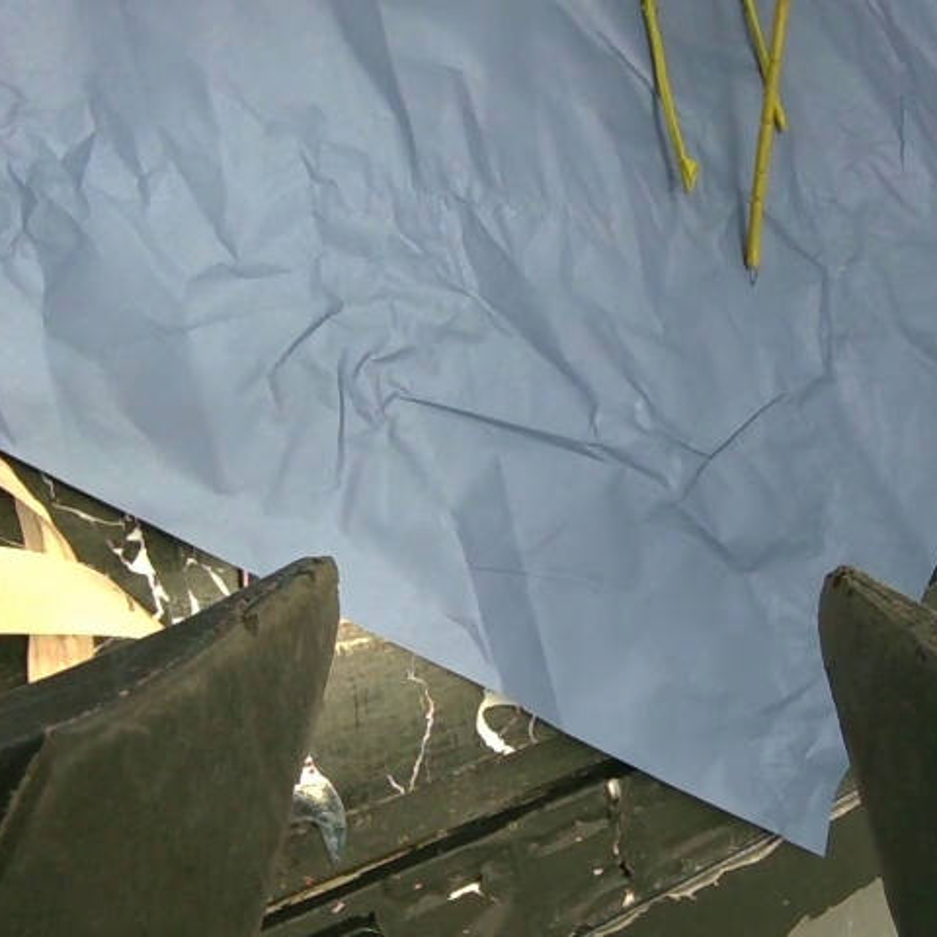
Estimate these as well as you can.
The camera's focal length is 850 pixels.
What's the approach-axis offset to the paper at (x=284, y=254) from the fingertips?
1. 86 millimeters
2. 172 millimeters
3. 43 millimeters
2

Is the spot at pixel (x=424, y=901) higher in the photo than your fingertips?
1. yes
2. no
2

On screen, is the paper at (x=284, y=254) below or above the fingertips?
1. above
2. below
1

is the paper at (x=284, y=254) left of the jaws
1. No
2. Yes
2

